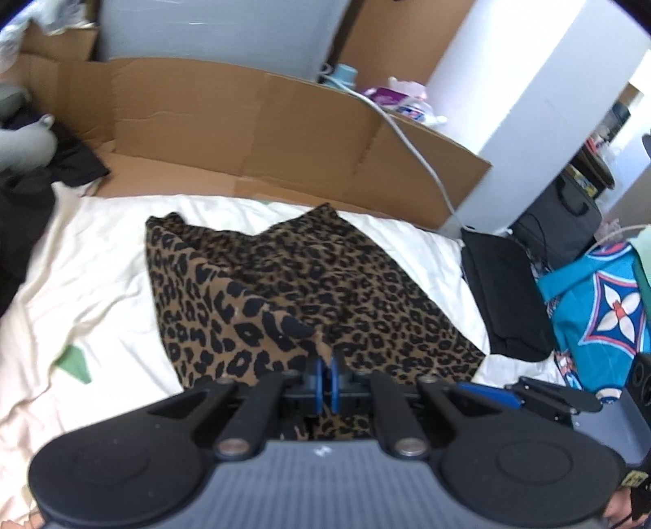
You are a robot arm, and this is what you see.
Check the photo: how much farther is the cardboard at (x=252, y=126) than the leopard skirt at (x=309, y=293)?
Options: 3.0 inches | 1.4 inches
3.0 inches
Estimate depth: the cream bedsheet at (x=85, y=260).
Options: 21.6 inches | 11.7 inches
11.7 inches
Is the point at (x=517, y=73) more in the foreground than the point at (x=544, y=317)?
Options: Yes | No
Yes
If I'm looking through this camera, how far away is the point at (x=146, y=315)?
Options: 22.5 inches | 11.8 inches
11.8 inches
